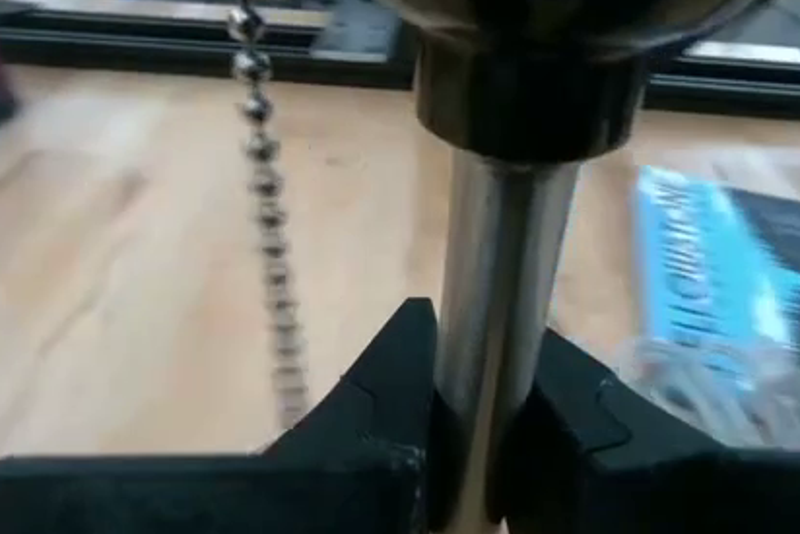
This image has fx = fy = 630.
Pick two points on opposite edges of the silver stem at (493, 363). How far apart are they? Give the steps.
True span ≈ 1.1 cm
Edges: (436, 359), (535, 367)
Apparent span = √((535 − 436)² + (367 − 359)²) = 99 px
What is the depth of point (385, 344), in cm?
8.5
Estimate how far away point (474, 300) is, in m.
0.068
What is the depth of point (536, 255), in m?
0.066
